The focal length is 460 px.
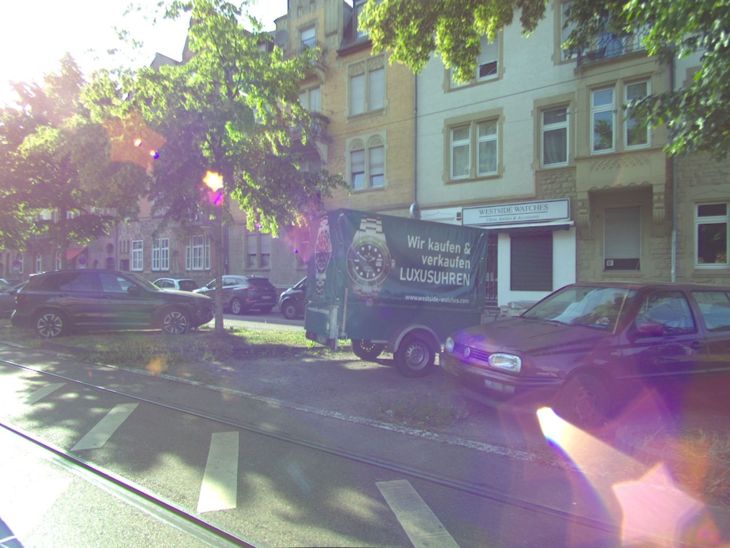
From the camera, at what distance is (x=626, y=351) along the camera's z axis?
440 centimetres

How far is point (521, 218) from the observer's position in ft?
55.4

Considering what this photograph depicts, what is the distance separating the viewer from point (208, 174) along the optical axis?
8.17m

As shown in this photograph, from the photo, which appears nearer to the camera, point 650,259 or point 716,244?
point 650,259

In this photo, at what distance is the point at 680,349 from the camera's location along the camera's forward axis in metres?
4.67

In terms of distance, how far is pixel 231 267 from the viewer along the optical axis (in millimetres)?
25229

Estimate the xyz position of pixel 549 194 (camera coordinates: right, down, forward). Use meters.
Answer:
(6.40, -2.71, 16.48)

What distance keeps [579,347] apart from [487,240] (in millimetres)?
3163

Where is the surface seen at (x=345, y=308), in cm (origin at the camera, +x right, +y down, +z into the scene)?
(-28, 46, 621)

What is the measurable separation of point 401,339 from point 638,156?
11.7m

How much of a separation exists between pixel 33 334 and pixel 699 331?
1337 cm

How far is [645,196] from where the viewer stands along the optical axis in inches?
591

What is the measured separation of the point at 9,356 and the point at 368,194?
1479 cm

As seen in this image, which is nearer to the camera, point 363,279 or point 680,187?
point 363,279

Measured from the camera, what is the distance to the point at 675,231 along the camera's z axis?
1447cm

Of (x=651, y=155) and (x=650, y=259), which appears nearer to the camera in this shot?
(x=651, y=155)

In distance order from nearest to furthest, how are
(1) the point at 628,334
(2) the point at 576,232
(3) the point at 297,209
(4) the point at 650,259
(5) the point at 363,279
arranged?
(1) the point at 628,334
(5) the point at 363,279
(3) the point at 297,209
(4) the point at 650,259
(2) the point at 576,232

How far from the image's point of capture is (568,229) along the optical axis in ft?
51.8

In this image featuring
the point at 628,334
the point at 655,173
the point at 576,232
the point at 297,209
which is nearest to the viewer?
the point at 628,334

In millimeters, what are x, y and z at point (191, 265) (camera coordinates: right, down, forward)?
(-10526, -536, 26828)

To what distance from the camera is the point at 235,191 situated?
8.63 metres

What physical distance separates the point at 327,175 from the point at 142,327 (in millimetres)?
6034

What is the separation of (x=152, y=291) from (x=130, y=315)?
800 millimetres
